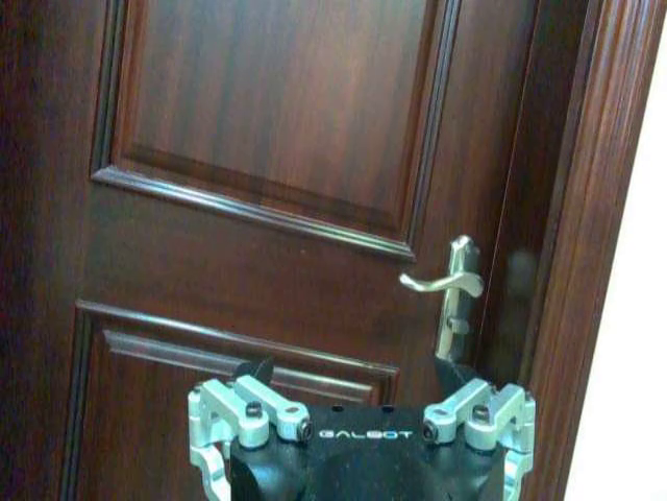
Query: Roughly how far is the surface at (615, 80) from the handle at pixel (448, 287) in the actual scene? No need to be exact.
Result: 258 mm
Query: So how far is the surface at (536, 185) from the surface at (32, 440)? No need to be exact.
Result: 731 mm
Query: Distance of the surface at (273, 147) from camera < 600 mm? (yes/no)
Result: yes
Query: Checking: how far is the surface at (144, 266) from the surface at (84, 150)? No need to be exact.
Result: 134 mm
